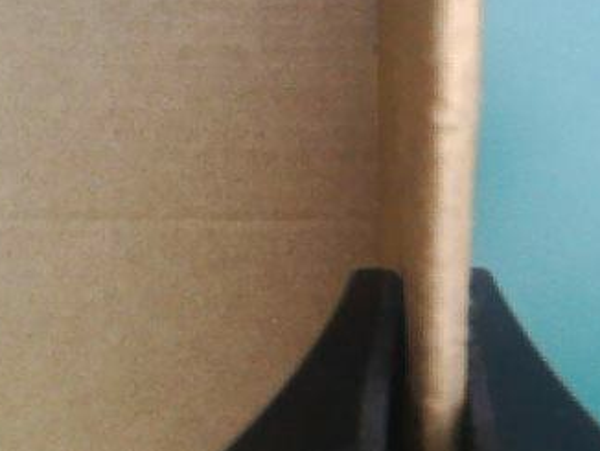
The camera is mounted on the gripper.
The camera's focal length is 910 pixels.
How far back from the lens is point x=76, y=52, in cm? Approx. 17.2 centimeters.
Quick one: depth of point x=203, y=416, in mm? Approx. 192 millimeters.
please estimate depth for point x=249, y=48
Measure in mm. Approx. 172 millimeters.
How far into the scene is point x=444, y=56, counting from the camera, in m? Approx. 0.084 meters.
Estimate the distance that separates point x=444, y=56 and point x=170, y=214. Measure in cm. Approx. 10.6 centimeters.
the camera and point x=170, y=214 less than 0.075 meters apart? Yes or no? No.
